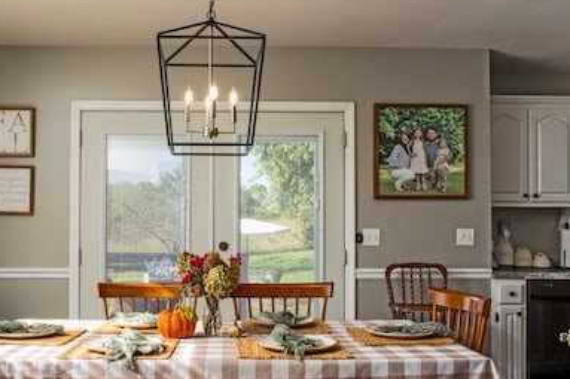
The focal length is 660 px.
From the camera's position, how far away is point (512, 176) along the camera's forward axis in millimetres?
5055

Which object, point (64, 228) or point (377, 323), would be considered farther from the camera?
point (64, 228)

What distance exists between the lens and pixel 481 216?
4.72 m

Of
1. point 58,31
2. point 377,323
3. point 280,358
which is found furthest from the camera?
point 58,31

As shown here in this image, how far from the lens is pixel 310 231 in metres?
4.59

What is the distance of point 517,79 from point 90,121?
11.0 ft

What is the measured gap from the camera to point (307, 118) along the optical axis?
15.1ft

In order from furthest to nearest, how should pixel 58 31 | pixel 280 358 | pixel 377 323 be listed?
pixel 58 31 > pixel 377 323 > pixel 280 358

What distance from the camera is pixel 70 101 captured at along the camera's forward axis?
446cm

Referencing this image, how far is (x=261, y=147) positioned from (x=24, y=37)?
5.68 feet

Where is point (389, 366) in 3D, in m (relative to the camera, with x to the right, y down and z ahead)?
(0.33, 0.56, 2.09)

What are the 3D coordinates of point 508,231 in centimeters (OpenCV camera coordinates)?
(173, 33, 529)

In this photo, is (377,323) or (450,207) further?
(450,207)

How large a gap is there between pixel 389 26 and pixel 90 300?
2.66m

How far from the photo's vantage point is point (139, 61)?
14.8 ft

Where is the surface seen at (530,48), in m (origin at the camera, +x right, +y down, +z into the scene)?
(1.68, -0.97, 4.75)

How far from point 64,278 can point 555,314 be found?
338 cm

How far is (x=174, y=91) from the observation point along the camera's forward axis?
176 inches

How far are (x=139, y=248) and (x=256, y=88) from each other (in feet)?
7.27

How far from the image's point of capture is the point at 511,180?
5052 millimetres

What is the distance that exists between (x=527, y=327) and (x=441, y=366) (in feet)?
9.24

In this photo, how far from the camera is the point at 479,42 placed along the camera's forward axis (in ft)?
15.1

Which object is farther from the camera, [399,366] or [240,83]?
[240,83]
